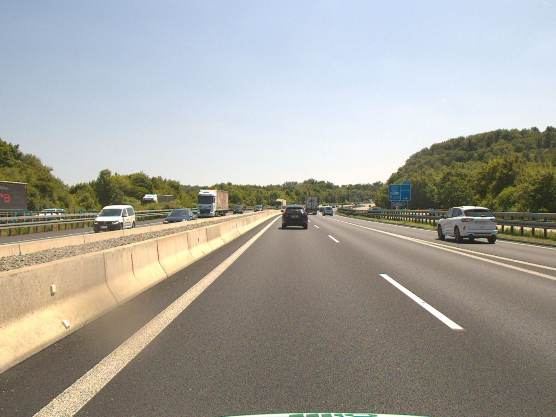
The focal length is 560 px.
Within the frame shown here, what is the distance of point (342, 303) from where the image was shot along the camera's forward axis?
29.8 feet

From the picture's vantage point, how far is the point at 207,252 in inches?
696

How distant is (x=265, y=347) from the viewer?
6174 mm

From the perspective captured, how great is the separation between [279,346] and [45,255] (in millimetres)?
6581

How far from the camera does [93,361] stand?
5734 millimetres

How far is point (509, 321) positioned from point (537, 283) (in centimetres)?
449

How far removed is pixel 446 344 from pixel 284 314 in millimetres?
2618

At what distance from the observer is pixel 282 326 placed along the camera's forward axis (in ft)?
24.1

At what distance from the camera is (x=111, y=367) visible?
545 centimetres

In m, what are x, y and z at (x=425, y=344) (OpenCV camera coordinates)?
(1.70, 1.49, 6.40)

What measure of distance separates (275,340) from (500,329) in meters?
2.99

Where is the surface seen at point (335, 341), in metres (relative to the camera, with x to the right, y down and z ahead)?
(0.66, 1.47, 6.45)

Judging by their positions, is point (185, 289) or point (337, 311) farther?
point (185, 289)

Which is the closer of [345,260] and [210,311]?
[210,311]

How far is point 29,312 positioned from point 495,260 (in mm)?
14079

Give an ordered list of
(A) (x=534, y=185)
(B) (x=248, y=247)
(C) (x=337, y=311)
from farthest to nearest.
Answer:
(A) (x=534, y=185) > (B) (x=248, y=247) > (C) (x=337, y=311)

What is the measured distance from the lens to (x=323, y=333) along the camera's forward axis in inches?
271

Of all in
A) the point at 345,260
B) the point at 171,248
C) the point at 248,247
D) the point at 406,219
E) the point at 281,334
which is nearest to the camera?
the point at 281,334

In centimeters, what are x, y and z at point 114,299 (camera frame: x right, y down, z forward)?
(-245, 129, 853)

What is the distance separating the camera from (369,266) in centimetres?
1478

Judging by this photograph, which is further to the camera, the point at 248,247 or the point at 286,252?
the point at 248,247

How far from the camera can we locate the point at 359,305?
8.81 meters

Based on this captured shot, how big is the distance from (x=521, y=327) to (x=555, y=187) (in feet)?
218
